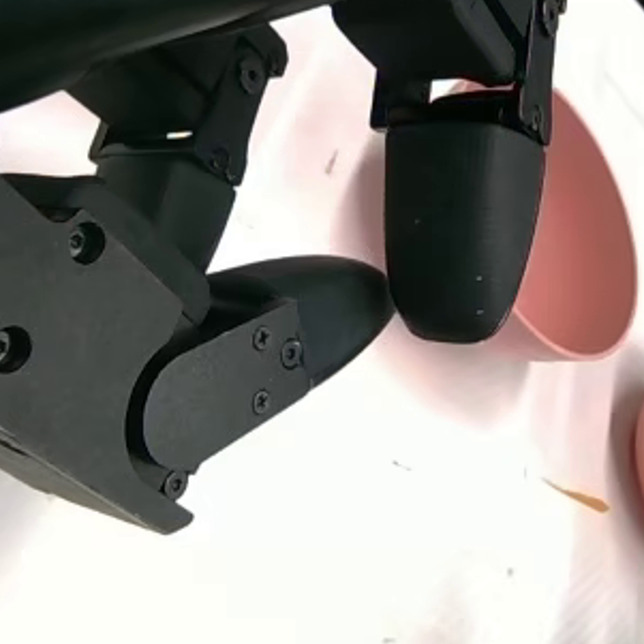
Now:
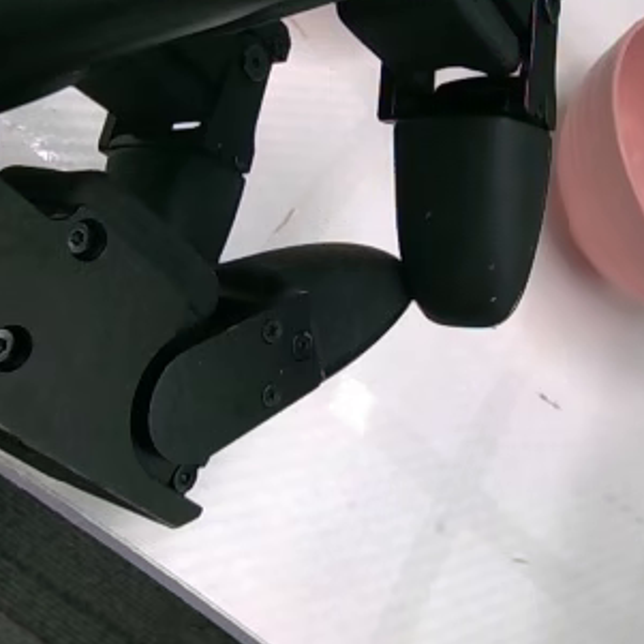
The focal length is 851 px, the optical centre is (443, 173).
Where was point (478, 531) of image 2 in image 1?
[344, 621]
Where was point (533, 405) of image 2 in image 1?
[386, 474]
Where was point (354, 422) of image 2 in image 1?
[207, 538]
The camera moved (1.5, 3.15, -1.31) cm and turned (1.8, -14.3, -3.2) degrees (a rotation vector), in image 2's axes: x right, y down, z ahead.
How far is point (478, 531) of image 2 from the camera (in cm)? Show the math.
In image 1: (344, 621)
Lens distortion: small
Without the rotation = (344, 621) rotated by (-1.8, 14.3, 3.2) degrees = (531, 655)
Parallax in y = 655 - 531 = 124 px
Pixels from centre = 655 - 173 = 482 px
Depth = (focal length * move down - pixels from centre * move ahead) / parallax = (851 * 3.15 - 482 * (-1.31)) / 124 = (2680.65 - (-631.42)) / 124 = 3312.07 / 124 = 26.7 cm
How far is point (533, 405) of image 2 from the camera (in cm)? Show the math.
In image 1: (386, 474)
Lens distortion: small
Without the rotation = (386, 474) rotated by (-1.8, 14.3, 3.2) degrees = (583, 511)
Parallax in y = 511 - 405 = 106 px
Pixels from centre = 511 - 173 = 338 px
Depth = (focal length * move down - pixels from centre * move ahead) / parallax = (851 * 3.15 - 338 * (-1.31)) / 106 = (2680.65 - (-442.78)) / 106 = 3123.43 / 106 = 29.5 cm
